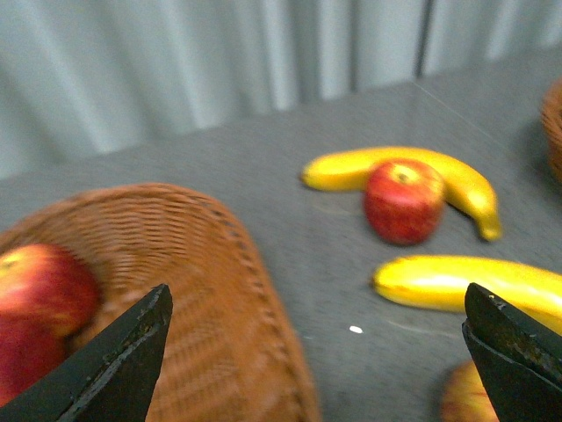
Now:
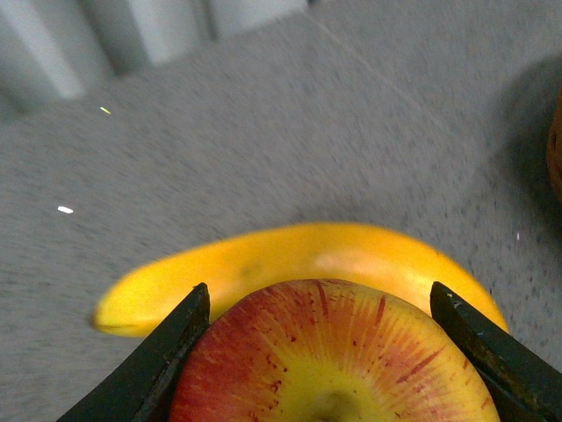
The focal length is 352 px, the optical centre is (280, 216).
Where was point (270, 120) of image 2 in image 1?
[385, 124]
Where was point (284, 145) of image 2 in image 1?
[391, 134]
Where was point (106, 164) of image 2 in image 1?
[299, 134]
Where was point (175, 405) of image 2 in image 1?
on the gripper
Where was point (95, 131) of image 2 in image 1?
[294, 122]
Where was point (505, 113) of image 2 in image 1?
[528, 131]
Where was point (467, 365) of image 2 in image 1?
on the gripper
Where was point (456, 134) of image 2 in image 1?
[493, 137]
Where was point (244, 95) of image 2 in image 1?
[372, 114]
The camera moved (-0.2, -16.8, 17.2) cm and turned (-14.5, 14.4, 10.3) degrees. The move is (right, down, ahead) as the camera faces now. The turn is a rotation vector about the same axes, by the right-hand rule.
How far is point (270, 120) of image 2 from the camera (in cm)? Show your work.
Same point in image 1: (385, 124)
Lens distortion: small
Without the rotation = (385, 124) rotated by (14.5, -14.4, -10.3) degrees = (272, 14)
Disparity in y = 14 - 120 = -106 px
Pixels from centre = 14 - 216 = -202 px
Depth = (focal length · move down - pixels from centre · move ahead) / disparity = (352 · (-16.8) - (-202) · 17.2) / (-106) = (-5913.6 - (-3474.4)) / (-106) = -2439.2 / (-106) = 23.0 cm
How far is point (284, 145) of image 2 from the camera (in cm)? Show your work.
Same point in image 1: (391, 134)
Lens distortion: small
Without the rotation = (391, 134) rotated by (14.5, -14.4, -10.3) degrees = (280, 26)
Disparity in y = 26 - 145 = -119 px
Pixels from centre = 26 - 216 = -190 px
Depth = (focal length · move down - pixels from centre · move ahead) / disparity = (352 · (-16.8) - (-190) · 17.2) / (-119) = (-5913.6 - (-3268)) / (-119) = -2645.6 / (-119) = 22.2 cm
